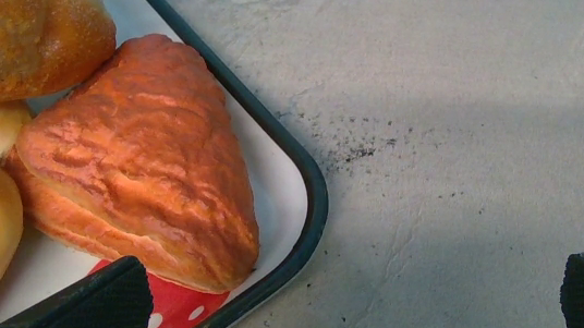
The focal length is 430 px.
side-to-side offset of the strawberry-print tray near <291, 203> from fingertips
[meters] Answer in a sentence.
Measured sideways from the fingers, the position of the strawberry-print tray near <291, 203> is 0.027 meters to the left.
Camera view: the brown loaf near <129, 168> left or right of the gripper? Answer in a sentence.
Measured against the claw, the brown loaf near <129, 168> lies left.
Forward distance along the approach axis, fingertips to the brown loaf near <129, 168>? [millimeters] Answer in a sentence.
The approach depth from the fingertips to the brown loaf near <129, 168> is about 58 millimeters.
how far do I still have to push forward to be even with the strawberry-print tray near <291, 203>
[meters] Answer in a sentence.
Moving straight along its axis, the tool tip reaches the level of the strawberry-print tray near <291, 203> after 0.079 meters.
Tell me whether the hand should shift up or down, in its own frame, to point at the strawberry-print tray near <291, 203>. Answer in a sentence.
In the gripper's frame, pointing straight at the strawberry-print tray near <291, 203> requires the gripper to move down.
